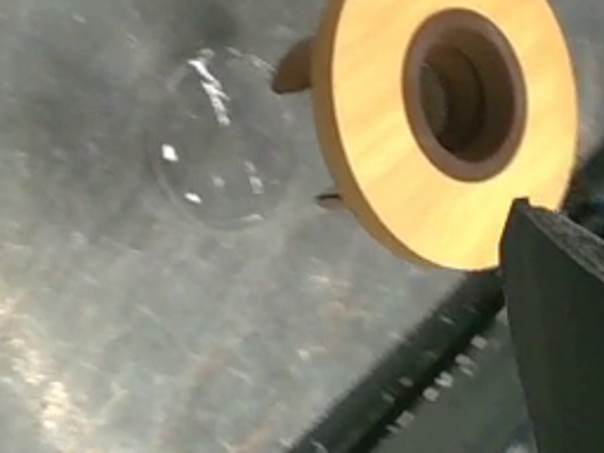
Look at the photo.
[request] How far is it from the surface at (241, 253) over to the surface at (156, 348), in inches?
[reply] They're about 2.4in apart.
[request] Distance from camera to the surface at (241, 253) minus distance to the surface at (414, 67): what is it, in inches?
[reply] By about 5.3in.
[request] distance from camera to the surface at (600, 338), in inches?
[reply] Somewhere near 4.5in.
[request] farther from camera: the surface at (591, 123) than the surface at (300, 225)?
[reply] Yes.
